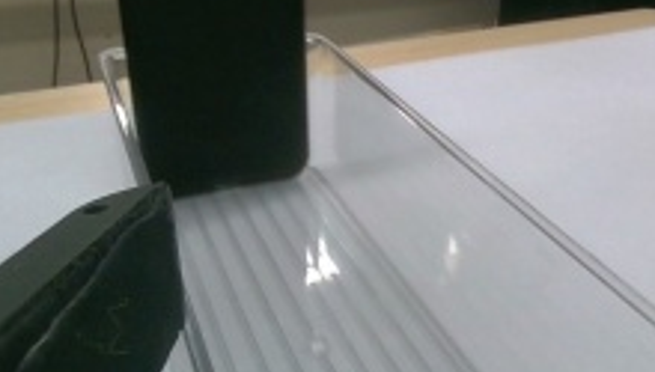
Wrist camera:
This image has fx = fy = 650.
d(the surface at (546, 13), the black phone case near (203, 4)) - 1398 millimeters
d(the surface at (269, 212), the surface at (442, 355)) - 115 millimeters
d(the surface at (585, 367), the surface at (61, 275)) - 144 millimeters
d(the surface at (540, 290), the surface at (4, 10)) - 1426 millimeters
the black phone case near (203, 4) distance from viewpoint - 283 millimeters
